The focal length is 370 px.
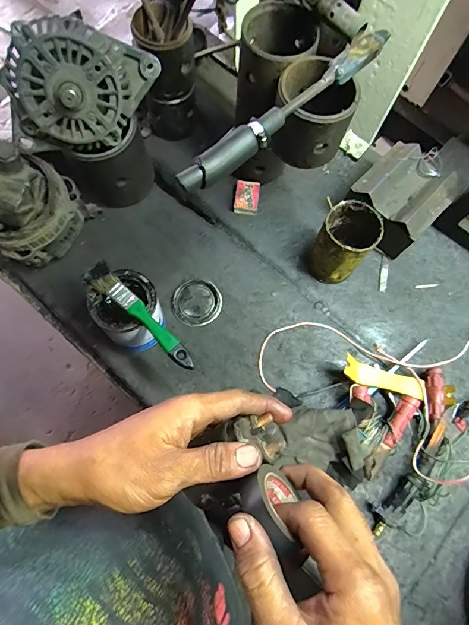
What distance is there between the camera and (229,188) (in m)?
0.620

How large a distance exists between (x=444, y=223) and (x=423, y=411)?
29.3cm

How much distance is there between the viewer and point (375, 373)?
1.711ft

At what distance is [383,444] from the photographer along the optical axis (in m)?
0.485

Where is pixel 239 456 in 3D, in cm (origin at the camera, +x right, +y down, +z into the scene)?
(0.4, 9.9, 25.7)

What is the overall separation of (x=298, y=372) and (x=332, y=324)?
9.3cm

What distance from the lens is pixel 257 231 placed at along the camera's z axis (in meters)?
0.610

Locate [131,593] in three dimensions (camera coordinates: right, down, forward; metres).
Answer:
(-0.076, 0.208, 0.276)

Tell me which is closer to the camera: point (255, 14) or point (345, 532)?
point (345, 532)

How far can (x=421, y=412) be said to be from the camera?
51.7 centimetres

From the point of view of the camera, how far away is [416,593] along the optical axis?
46.9 cm

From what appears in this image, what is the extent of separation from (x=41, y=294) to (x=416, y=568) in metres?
0.651

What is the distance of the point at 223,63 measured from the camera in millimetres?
708

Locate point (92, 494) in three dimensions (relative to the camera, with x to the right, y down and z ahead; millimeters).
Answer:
(-92, 118, 241)

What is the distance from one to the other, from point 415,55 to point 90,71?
0.529 metres

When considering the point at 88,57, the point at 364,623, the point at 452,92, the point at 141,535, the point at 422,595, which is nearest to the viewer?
the point at 364,623

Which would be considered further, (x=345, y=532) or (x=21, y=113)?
(x=21, y=113)

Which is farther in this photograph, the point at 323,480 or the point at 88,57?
the point at 88,57

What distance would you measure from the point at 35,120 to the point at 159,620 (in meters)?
0.514

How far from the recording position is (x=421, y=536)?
49.0 centimetres

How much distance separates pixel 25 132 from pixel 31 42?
0.098m

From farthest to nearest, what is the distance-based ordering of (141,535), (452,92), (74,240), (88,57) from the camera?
(452,92) → (74,240) → (88,57) → (141,535)

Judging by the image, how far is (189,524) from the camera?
424 mm
